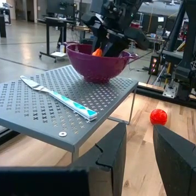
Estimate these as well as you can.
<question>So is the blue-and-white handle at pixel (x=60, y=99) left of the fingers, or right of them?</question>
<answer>For the blue-and-white handle at pixel (x=60, y=99), it's left.</answer>
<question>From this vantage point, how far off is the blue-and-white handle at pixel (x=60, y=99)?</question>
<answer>31.0 centimetres or so.</answer>
